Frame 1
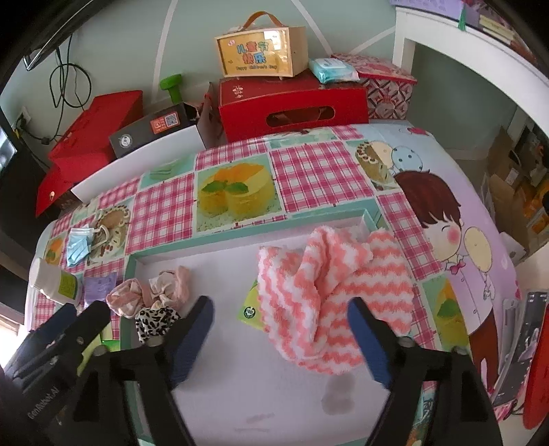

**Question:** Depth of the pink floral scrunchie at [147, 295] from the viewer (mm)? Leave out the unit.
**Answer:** 196

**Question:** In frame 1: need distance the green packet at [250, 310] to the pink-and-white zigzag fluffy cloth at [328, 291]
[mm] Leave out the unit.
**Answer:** 71

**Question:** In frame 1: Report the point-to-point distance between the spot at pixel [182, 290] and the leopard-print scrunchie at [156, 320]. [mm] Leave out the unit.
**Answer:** 44

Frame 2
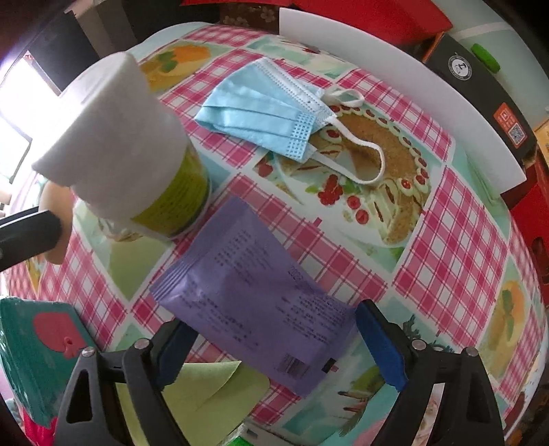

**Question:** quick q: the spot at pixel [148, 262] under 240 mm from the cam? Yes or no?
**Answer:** yes

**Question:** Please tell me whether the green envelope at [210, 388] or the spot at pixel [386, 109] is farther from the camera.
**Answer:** spot at pixel [386, 109]

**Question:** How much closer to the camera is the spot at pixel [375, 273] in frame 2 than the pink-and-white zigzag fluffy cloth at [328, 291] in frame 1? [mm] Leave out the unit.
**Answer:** 49

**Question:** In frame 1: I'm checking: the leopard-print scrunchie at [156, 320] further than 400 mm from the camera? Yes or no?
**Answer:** no

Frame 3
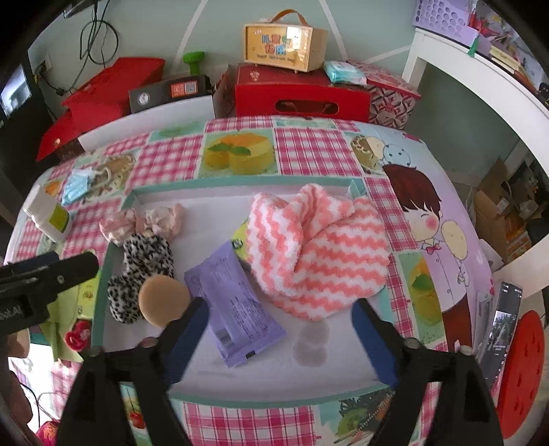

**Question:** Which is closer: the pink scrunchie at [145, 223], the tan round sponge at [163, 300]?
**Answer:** tan round sponge

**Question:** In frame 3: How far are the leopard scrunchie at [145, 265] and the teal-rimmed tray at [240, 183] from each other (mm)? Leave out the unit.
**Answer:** 144

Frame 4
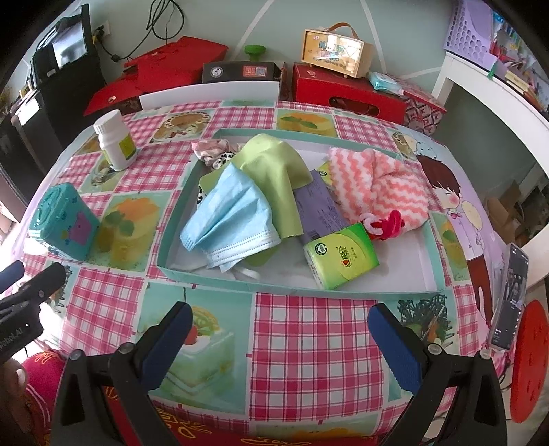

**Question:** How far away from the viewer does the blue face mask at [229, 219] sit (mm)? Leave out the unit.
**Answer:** 167

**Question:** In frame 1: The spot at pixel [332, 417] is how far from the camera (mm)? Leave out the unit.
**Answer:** 143

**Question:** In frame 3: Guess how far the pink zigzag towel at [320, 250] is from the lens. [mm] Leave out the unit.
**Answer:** 190

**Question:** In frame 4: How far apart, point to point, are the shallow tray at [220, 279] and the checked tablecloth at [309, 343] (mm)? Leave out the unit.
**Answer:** 97

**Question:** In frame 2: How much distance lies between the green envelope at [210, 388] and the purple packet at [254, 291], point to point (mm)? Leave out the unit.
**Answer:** 69

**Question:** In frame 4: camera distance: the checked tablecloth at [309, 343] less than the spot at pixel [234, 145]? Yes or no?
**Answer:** yes

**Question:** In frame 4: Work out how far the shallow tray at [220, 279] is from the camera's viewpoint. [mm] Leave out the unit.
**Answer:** 176

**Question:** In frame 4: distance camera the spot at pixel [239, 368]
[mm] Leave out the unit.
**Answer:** 155

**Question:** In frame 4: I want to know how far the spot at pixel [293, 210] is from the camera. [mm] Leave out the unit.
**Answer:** 168

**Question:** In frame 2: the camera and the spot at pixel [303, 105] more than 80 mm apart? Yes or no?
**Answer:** yes

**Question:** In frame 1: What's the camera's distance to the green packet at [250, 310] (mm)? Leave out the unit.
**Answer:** 180

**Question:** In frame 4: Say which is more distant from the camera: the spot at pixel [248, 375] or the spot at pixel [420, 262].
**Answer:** spot at pixel [420, 262]

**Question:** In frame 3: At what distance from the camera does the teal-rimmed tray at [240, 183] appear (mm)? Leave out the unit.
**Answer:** 244

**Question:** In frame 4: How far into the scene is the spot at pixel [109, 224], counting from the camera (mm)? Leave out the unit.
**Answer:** 223

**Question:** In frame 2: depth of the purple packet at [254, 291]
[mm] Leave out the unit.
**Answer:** 103

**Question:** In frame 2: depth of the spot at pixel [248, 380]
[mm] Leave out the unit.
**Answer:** 105

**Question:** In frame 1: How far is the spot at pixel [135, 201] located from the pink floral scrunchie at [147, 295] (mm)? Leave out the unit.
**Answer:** 199

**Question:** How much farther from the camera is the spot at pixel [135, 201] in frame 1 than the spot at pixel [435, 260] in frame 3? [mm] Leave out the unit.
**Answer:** 82

